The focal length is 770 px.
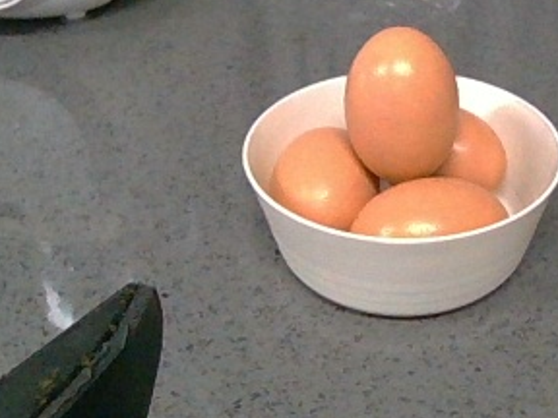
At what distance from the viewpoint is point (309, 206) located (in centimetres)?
27.8

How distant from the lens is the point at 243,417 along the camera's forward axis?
25.0 cm

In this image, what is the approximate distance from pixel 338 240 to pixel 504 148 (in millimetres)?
102

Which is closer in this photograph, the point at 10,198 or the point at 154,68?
the point at 10,198

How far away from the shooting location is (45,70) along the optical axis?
1.533 feet

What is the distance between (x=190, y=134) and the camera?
1.298 ft

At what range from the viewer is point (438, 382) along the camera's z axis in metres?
0.25

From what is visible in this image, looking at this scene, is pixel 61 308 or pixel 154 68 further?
pixel 154 68

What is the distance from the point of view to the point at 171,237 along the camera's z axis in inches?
12.91

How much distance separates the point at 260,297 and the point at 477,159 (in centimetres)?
9.9

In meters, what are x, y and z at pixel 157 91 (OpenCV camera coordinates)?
(-0.066, -0.065, 0.436)

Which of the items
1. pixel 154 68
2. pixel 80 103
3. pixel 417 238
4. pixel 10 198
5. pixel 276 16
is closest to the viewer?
pixel 417 238

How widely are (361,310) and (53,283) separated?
11.9 centimetres

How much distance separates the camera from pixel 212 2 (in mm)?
544

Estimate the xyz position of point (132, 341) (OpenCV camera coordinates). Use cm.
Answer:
(-1.7, 1.6, 9.7)

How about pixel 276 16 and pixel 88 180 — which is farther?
pixel 276 16

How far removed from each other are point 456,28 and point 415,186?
25.9 centimetres

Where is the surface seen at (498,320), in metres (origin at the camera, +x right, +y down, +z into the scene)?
(0.078, 0.040, 0.271)

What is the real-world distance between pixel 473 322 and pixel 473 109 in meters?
0.10

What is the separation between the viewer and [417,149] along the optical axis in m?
0.27

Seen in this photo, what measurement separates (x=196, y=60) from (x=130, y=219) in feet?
0.52

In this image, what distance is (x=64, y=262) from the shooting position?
320mm

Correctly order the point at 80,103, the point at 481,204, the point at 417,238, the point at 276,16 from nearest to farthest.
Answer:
the point at 417,238 < the point at 481,204 < the point at 80,103 < the point at 276,16
